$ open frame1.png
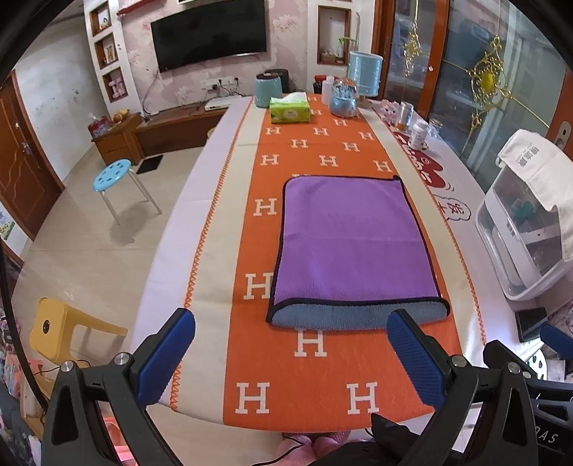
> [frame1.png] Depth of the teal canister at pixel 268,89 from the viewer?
75.4 cm
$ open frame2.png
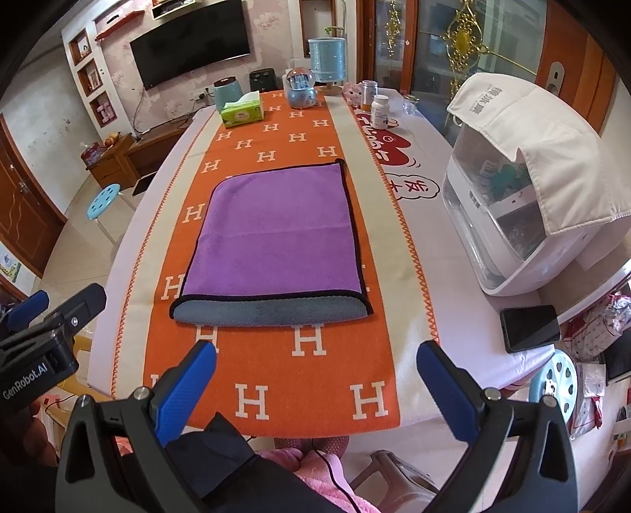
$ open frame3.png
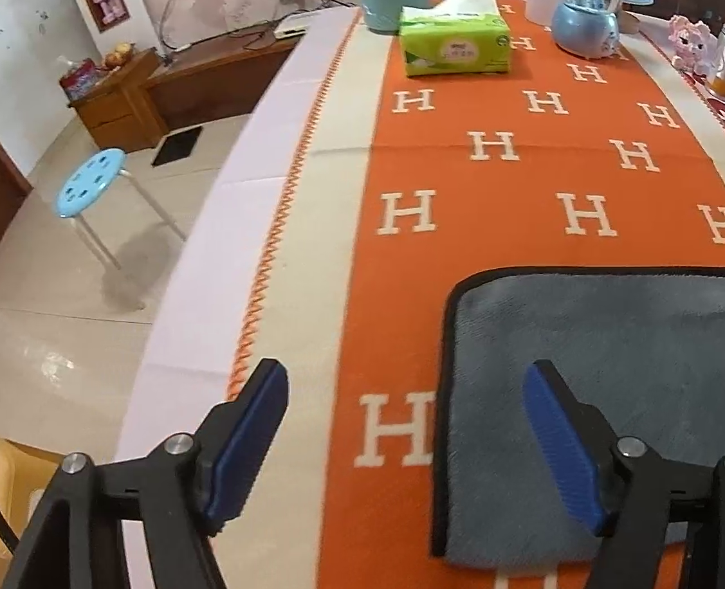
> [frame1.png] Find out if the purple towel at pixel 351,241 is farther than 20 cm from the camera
Yes
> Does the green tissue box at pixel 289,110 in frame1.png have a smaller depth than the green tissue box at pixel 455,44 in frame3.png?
No
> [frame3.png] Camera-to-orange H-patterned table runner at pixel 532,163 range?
32.1 cm
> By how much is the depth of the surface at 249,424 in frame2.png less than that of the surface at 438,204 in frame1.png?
22.1 cm
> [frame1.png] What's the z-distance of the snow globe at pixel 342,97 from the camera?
70.7 cm
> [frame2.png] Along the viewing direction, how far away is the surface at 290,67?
157.2 cm
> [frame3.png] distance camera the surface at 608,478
6.4 cm
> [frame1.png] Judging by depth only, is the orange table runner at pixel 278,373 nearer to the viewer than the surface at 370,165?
Yes
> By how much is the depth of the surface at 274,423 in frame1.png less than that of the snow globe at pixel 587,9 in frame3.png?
14.0 cm
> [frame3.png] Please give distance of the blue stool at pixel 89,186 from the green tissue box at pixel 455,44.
117.8 cm
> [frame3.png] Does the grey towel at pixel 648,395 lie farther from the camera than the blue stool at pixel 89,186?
No
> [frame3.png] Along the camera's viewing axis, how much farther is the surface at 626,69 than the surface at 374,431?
16.2 cm
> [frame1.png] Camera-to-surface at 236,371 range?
26.9 cm
